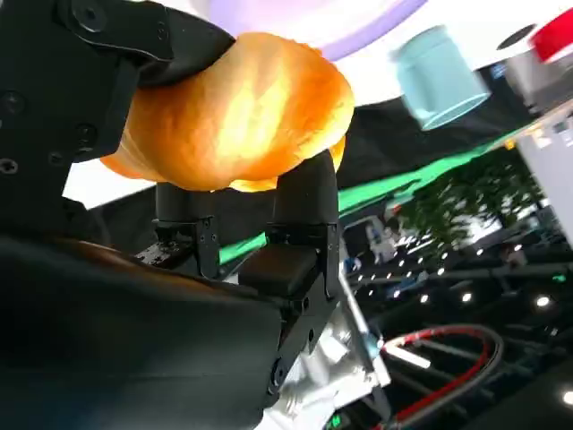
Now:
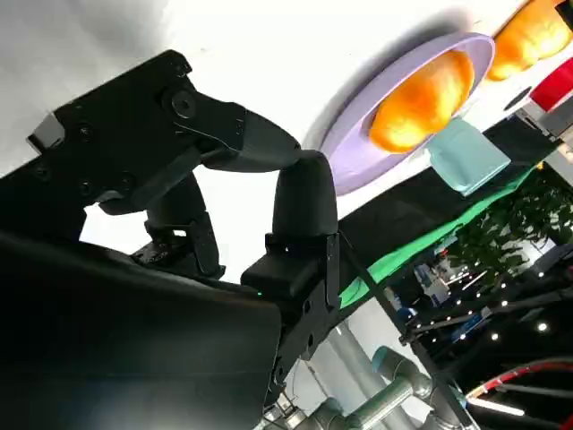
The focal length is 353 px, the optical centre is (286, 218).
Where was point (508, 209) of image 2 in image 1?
[469, 184]
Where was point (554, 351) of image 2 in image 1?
[470, 319]
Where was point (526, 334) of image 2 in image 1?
[452, 301]
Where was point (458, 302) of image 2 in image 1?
[401, 263]
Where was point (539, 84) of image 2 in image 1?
[547, 24]
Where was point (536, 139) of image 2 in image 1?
[516, 105]
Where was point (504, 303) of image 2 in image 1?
[440, 271]
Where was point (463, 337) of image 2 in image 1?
[397, 294]
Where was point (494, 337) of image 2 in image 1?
[423, 299]
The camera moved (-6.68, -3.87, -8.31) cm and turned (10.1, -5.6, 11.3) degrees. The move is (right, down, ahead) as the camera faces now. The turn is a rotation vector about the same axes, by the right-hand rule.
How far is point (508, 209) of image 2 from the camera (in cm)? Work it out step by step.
Same point in image 1: (469, 184)
Lens distortion: small
Corrected for the turn = (469, 184) rotated by (-10.1, 5.6, -11.3) degrees = (508, 205)
Parallax in y = 205 - 209 = -4 px, too small to triangulate
Estimated depth ≈ 385.3 cm
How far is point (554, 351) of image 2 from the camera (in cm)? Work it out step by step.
Same point in image 1: (470, 319)
Lens distortion: small
Corrected for the turn = (470, 319) rotated by (-10.1, 5.6, -11.3) degrees = (555, 351)
Parallax in x = 555 - 554 = 1 px, too small to triangulate
Estimated depth ≈ 418.0 cm
